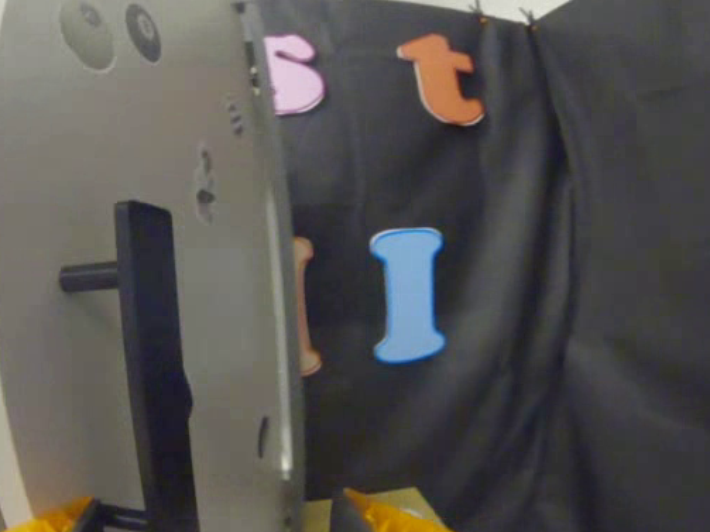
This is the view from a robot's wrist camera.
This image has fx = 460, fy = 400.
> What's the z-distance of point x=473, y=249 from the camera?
39.7 inches
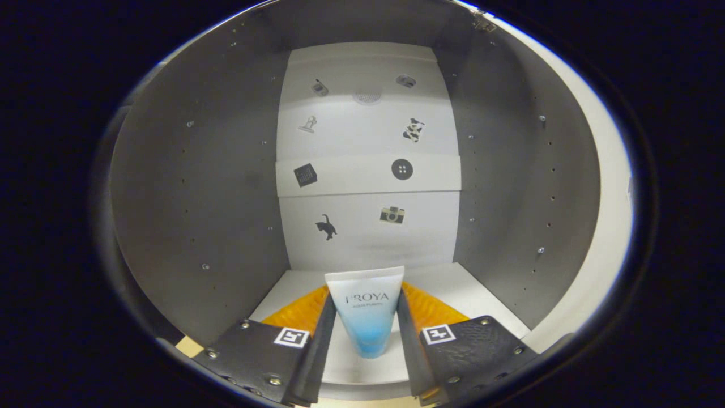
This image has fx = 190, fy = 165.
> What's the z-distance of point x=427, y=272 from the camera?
12.4 inches
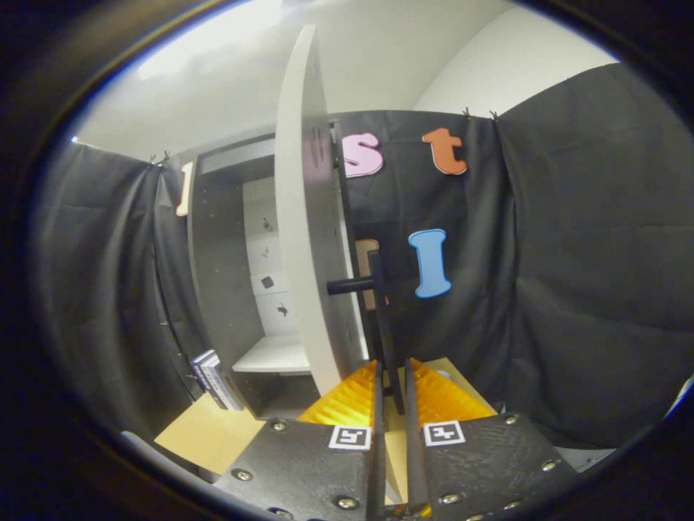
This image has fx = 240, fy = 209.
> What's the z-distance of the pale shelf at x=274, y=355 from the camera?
22.1 inches
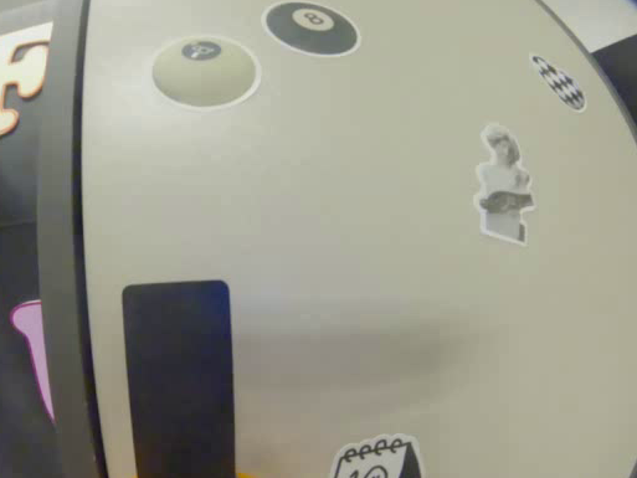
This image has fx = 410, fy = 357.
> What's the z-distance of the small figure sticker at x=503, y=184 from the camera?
6.6 inches
